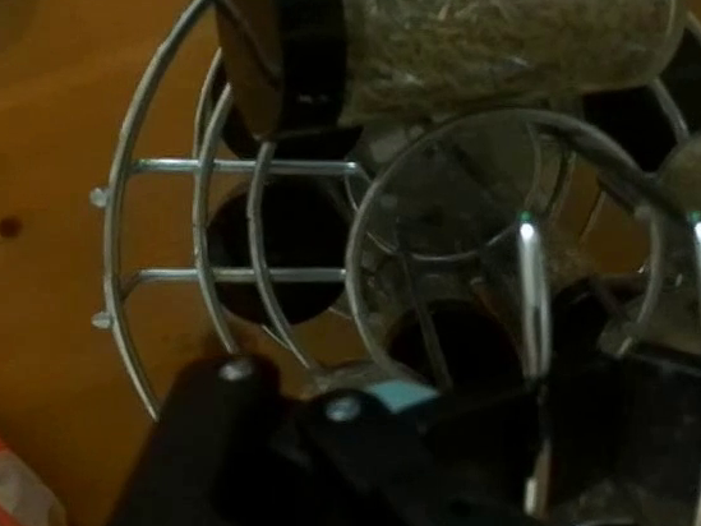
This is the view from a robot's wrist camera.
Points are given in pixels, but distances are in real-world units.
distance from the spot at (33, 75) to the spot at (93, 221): 6.7 centimetres
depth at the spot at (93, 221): 42.3 centimetres
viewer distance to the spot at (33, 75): 40.5 centimetres
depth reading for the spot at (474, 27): 18.0 centimetres
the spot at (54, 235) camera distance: 42.4 centimetres
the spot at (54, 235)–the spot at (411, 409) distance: 33.5 centimetres
